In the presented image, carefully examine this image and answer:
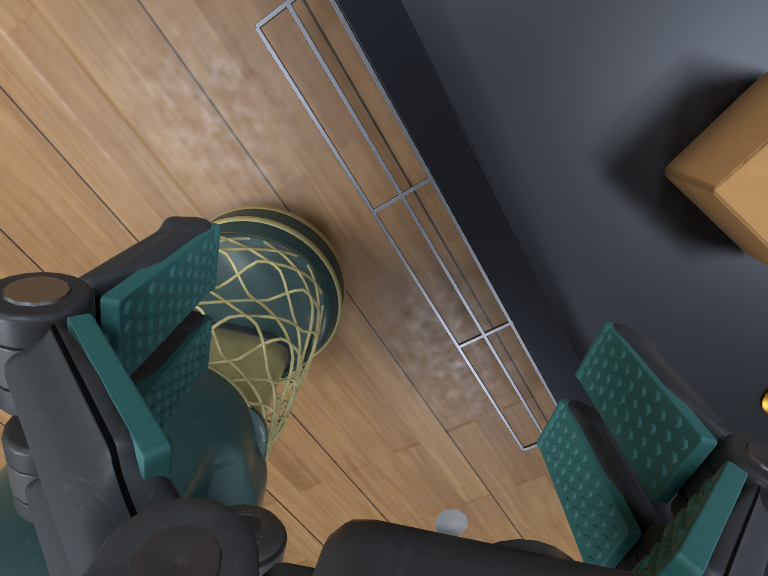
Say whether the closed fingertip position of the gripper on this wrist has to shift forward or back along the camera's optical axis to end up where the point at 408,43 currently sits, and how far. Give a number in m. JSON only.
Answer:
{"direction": "forward", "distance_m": 0.266}

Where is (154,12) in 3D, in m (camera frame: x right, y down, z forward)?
(-0.636, -0.763, 1.210)

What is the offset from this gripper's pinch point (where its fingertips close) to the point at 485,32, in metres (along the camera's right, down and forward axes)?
(0.097, -0.271, 0.299)

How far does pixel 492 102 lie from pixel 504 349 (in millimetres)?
1324

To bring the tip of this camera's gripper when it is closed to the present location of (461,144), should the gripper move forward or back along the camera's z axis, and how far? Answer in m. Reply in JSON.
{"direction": "forward", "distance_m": 0.304}

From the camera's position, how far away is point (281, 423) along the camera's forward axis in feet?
3.713

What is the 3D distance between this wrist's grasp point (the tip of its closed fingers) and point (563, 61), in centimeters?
43.3

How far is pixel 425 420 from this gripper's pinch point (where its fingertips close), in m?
1.796

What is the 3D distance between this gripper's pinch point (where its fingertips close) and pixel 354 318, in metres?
1.501

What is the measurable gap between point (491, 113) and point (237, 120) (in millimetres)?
1079

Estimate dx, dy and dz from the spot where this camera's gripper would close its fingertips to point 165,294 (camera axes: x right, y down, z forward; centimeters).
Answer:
(-5.2, -1.6, -3.8)

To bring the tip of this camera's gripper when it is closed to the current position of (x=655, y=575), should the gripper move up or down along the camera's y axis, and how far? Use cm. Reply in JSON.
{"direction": "down", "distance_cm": 2.4}

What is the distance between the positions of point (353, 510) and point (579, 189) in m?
2.037

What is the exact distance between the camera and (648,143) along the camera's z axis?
475 millimetres

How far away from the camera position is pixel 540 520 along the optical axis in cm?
209.5

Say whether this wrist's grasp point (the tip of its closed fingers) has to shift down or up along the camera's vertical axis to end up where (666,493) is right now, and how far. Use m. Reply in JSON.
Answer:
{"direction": "down", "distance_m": 0.027}

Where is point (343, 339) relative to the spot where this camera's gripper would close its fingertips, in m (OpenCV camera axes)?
(-0.159, 0.180, 1.537)

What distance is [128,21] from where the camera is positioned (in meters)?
1.222

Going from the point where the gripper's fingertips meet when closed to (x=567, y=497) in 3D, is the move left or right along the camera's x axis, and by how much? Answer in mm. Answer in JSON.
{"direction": "right", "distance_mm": 49}

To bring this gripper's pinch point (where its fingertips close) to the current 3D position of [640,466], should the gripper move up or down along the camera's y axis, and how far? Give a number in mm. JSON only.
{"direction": "down", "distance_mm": 24}
